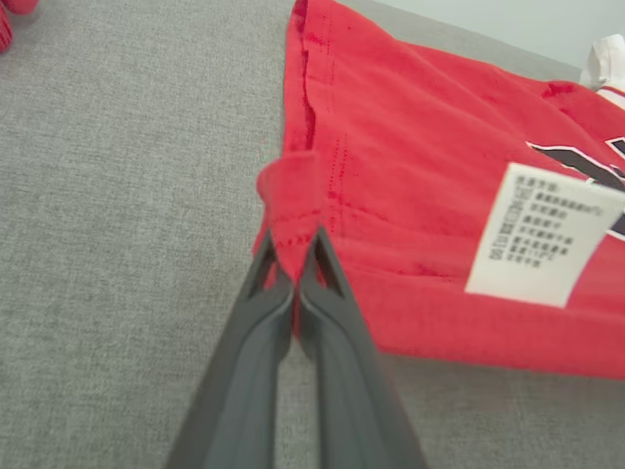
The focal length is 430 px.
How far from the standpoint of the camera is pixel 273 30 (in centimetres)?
25.3

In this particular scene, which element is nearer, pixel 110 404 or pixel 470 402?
pixel 110 404

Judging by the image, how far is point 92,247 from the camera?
139mm

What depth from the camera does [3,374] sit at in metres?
0.11

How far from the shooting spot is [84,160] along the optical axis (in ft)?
0.51

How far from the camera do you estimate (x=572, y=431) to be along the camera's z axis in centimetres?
17.0

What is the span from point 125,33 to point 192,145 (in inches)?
3.29

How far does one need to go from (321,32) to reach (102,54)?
127mm

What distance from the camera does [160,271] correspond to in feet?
0.47

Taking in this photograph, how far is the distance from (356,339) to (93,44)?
19.8 cm

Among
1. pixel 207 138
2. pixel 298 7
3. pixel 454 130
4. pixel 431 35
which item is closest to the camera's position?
pixel 207 138

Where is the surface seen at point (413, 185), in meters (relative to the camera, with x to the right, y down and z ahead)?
(0.047, -0.023, 0.198)

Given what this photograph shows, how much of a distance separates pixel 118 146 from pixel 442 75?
7.73 inches

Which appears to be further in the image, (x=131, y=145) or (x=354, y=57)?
(x=354, y=57)

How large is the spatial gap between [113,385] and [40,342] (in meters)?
0.03

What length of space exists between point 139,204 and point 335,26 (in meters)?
0.17

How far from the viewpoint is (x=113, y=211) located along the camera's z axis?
0.15m

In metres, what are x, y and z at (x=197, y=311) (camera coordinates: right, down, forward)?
(-0.038, 0.026, 0.140)

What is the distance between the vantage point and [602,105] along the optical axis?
1.004ft

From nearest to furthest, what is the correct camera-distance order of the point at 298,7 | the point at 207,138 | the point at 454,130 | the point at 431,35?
the point at 207,138 → the point at 454,130 → the point at 298,7 → the point at 431,35

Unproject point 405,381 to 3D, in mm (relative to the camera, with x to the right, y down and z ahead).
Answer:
(33, 52, 155)

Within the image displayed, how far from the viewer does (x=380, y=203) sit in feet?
0.62
